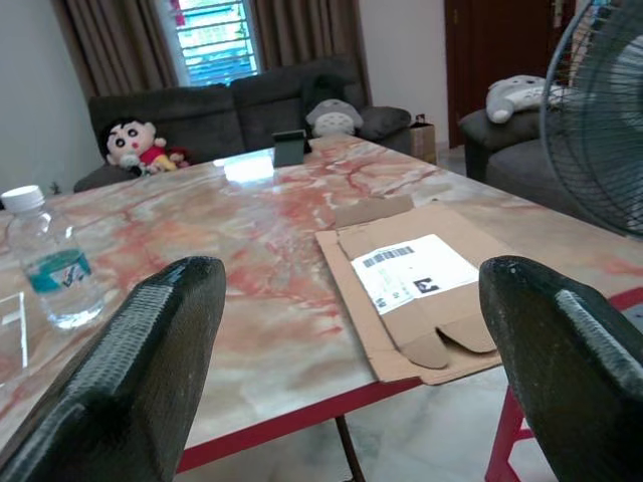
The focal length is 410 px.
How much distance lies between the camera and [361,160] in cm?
82.0

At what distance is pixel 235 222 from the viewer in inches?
23.99

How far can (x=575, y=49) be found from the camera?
17.11 inches

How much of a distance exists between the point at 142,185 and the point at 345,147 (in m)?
0.478

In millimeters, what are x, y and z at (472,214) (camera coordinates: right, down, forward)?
(185, -33, 501)

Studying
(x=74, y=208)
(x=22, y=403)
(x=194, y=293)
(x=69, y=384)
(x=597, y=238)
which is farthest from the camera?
(x=74, y=208)

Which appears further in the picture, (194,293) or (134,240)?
(134,240)

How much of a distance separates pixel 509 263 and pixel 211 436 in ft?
0.766

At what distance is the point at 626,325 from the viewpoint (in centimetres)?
6.4

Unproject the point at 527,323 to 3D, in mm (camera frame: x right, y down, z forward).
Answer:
(40, 16, 79)

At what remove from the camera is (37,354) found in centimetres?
37.2

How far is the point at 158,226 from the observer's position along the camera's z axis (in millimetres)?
652

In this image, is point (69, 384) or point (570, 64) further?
point (570, 64)

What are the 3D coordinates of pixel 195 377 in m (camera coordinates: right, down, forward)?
(-0.026, 0.027, 0.082)

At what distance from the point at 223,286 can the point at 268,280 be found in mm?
326

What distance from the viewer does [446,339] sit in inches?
11.76

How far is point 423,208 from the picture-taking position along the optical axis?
1.655ft

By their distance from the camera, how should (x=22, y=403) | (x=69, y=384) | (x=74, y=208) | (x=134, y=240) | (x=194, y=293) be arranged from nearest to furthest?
1. (x=69, y=384)
2. (x=194, y=293)
3. (x=22, y=403)
4. (x=134, y=240)
5. (x=74, y=208)

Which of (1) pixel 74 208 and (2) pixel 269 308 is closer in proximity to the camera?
(2) pixel 269 308

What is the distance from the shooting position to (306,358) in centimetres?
30.8

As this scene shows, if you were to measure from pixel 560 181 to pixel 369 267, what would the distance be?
0.294m

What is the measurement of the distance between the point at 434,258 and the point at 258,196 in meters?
0.398

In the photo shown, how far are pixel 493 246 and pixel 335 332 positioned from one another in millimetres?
178
